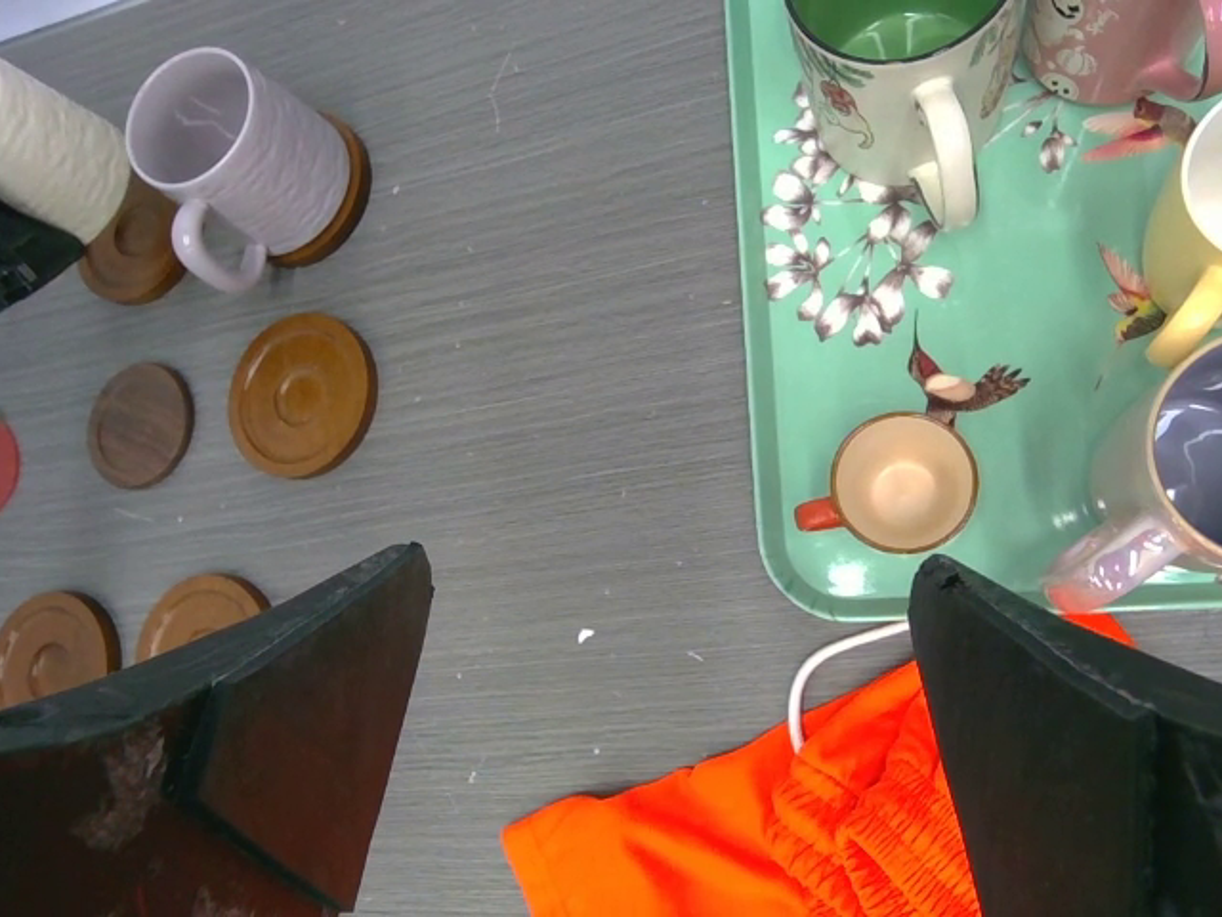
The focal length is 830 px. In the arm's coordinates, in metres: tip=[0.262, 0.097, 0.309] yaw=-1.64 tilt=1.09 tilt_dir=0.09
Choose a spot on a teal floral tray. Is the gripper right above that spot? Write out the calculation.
Teal floral tray: pixel (856, 277)
Where the gripper would land: (837, 609)
Error right in the picture ≈ 0.017 m
Error up in the picture ≈ 0.177 m
Picture right, in the arm's axes = (cos(yaw), sin(yaw)) = (cos(-1.64), sin(-1.64)) = (-0.069, -0.998)
Picture up, in the arm's axes = (-sin(yaw), cos(yaw)) = (0.998, -0.069)
Move = error right × picture right + error up × picture up = 0.017 × (-0.069, -0.998) + 0.177 × (0.998, -0.069) = (0.175, -0.029) m
Target = tip + move = (0.262, 0.097) + (0.175, -0.029) = (0.437, 0.068) m
Length of the move = √(0.175² + (-0.029)²) = 0.177 m
Lined up (within 0.02 m)? 0.177 ≥ 0.02, so no
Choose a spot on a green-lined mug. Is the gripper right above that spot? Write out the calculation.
Green-lined mug: pixel (930, 81)
Where the gripper would land: (837, 609)
Error right in the picture ≈ 0.059 m
Error up in the picture ≈ 0.220 m
Picture right, in the arm's axes = (cos(yaw), sin(yaw)) = (cos(-1.64), sin(-1.64)) = (-0.069, -0.998)
Picture up, in the arm's axes = (-sin(yaw), cos(yaw)) = (0.998, -0.069)
Move = error right × picture right + error up × picture up = 0.059 × (-0.069, -0.998) + 0.220 × (0.998, -0.069) = (0.215, -0.074) m
Target = tip + move = (0.262, 0.097) + (0.215, -0.074) = (0.477, 0.023) m
Length of the move = √(0.215² + (-0.074)²) = 0.227 m
Lined up (within 0.02 m)? 0.227 ≥ 0.02, so no
